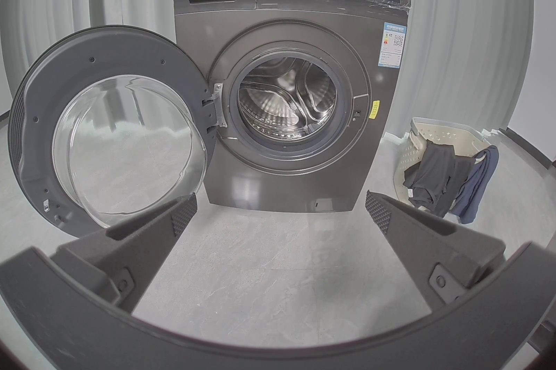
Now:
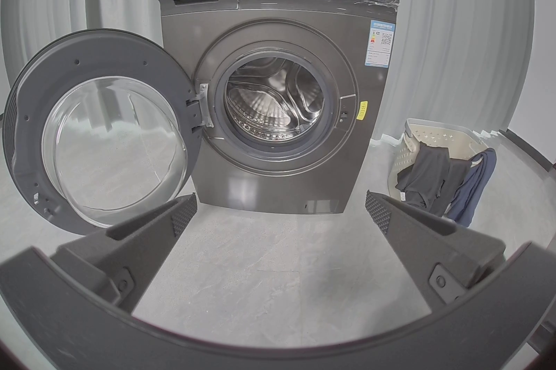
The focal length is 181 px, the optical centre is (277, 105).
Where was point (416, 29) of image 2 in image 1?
[419, 30]
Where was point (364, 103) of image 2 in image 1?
[377, 102]
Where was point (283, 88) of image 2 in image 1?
[292, 88]
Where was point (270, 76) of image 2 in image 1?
[279, 76]
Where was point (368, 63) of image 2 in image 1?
[381, 64]
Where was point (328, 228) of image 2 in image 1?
[338, 226]
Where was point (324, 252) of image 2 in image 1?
[335, 249]
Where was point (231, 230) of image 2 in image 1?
[242, 230]
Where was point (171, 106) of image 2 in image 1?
[187, 106]
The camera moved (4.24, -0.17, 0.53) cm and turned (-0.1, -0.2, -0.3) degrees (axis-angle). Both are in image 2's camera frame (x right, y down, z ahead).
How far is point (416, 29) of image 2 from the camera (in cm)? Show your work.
Same point in image 1: (419, 30)
Lens distortion: too large to triangulate
Estimated depth ~ 88.2 cm
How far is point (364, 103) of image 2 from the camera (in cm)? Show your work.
Same point in image 1: (377, 102)
Lens distortion: too large to triangulate
Estimated depth ~ 45.3 cm
